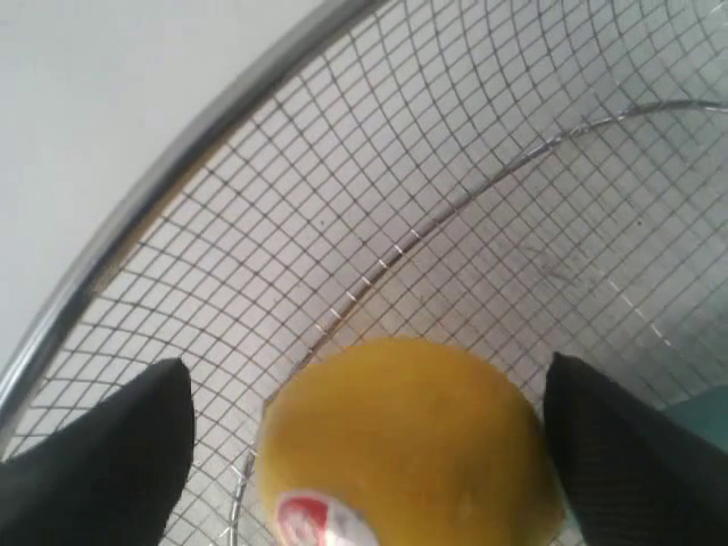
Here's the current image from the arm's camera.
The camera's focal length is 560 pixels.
Prompt: how far r the fingers from the basket @ (489, 176)
Use m.
Response: Distance from the fingertips to the basket @ (489, 176): 0.084 m.

